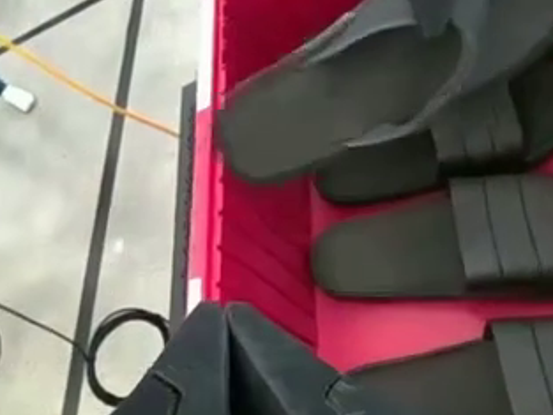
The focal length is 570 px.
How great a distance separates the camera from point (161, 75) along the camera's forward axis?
245.9 cm

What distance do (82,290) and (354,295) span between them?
1712 mm

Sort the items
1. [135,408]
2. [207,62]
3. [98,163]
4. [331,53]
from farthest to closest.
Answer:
[98,163] > [207,62] > [331,53] > [135,408]

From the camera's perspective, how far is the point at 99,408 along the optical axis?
177.1 cm

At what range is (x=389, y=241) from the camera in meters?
0.582

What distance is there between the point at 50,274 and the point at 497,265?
2034mm

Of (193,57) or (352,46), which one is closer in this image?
(352,46)

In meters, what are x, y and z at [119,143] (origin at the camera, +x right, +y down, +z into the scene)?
(-0.673, -0.272, 2.375)

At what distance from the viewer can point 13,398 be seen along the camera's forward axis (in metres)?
1.957

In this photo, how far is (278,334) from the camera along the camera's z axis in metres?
0.091

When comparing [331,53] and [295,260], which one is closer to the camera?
[331,53]

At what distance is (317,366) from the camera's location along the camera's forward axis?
8.0 centimetres

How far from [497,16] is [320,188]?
0.265 m

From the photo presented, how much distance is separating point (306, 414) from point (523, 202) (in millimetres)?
485

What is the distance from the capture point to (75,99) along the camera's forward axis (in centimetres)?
269.6

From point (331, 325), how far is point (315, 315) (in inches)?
0.76

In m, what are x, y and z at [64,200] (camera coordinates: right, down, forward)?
(-0.921, -0.032, 2.373)

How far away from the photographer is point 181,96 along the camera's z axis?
2333 mm

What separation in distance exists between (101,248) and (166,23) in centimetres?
112.8

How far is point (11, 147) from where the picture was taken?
2.784m

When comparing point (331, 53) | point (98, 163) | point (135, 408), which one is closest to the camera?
point (135, 408)

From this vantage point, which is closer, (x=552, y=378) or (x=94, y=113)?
(x=552, y=378)

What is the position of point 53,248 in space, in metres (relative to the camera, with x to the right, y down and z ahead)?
(-0.925, 0.169, 2.259)
